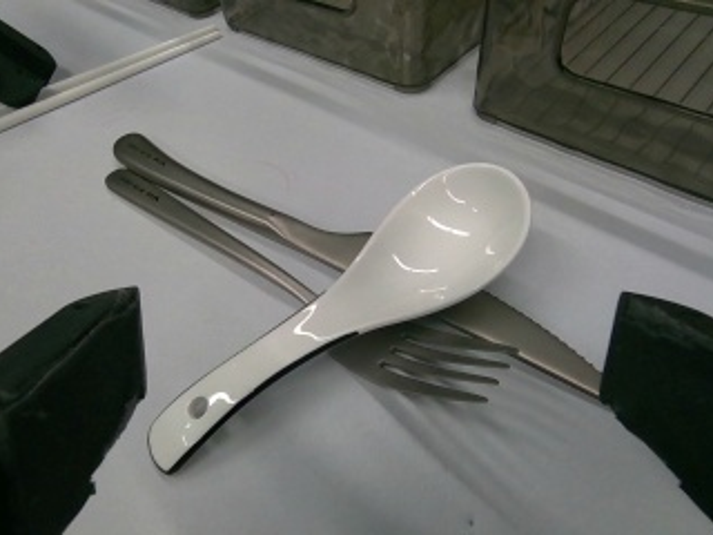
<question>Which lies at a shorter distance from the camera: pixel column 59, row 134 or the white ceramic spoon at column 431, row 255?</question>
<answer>The white ceramic spoon at column 431, row 255.</answer>
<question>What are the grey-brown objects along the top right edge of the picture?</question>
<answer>Smoky see-through containers</answer>
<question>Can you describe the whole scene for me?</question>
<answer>A shiny white spoon with a dark edge along its handle rests on top of a metal fork and a serrated metal knife on a light surface. Smoky, see-through containers stand at the back, and two thin white sticks lie at the upper left. Dark gripper fingers reach in from the left and right sides.</answer>
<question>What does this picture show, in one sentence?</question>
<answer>A white spoon lies across a metal fork and knife on a pale tabletop, with dark gripper fingers at the edges and see-through containers behind.</answer>
